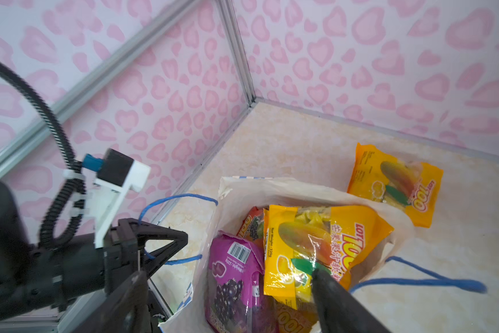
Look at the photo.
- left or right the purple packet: right
